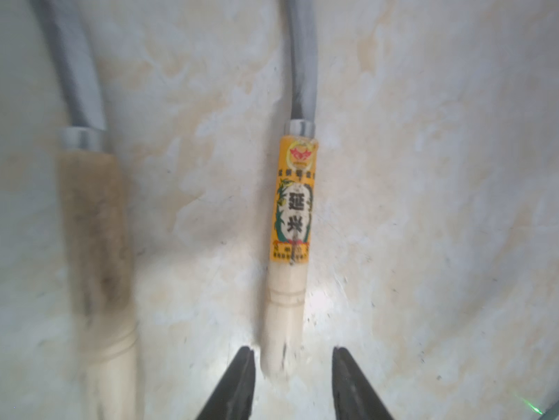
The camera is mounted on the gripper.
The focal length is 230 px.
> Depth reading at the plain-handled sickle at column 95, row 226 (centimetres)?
9.9 centimetres
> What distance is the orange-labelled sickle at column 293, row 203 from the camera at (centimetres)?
11.6 centimetres
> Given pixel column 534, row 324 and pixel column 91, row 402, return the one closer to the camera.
pixel column 91, row 402
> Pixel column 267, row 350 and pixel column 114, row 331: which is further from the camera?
pixel column 267, row 350
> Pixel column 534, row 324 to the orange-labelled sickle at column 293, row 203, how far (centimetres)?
30.7 centimetres
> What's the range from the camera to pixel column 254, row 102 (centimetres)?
12.5 centimetres
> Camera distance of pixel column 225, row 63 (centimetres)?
11.9 centimetres
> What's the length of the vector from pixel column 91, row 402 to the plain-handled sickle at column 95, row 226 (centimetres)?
8.1 centimetres
